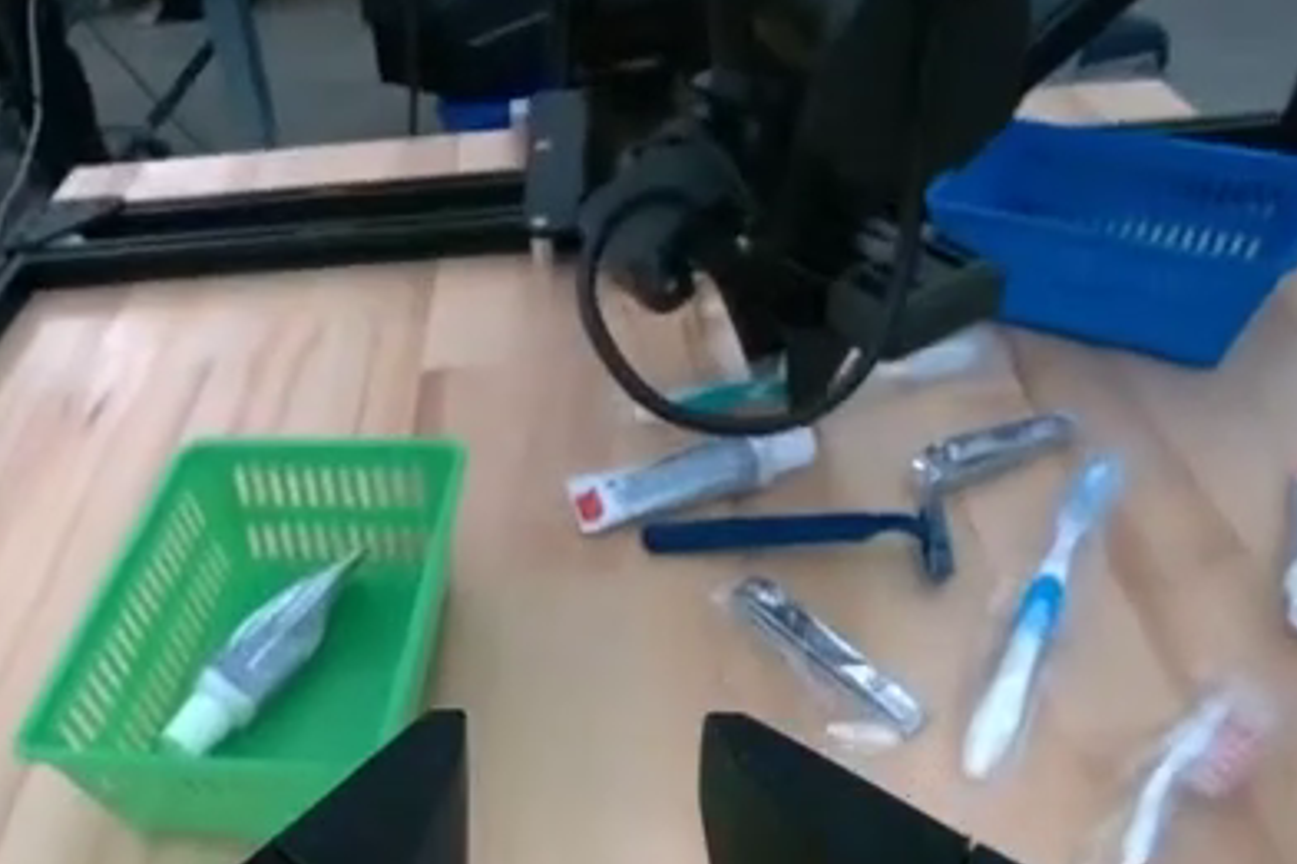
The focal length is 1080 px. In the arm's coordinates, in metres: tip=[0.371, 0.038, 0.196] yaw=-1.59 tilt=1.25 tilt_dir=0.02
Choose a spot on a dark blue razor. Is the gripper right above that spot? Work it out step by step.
Dark blue razor: pixel (812, 528)
Spot straight below the gripper: below the picture
Offset right in the picture ≈ 0.092 m
Offset up in the picture ≈ 0.259 m
Picture right, in the arm's axes = (cos(yaw), sin(yaw)) = (cos(-1.59), sin(-1.59)) = (-0.019, -1.000)
Picture up, in the arm's axes = (-sin(yaw), cos(yaw)) = (1.000, -0.019)
Move = offset right · picture right + offset up · picture up = 0.092 · (-0.019, -1.000) + 0.259 · (1.000, -0.019) = (0.257, -0.097) m
New position = tip + move = (0.371, 0.038) + (0.257, -0.097) = (0.628, -0.059) m
Distance to move = √(0.257² + (-0.097)²) = 0.275 m
Lined up (within 0.02 m)? 0.275 ≥ 0.02, so no
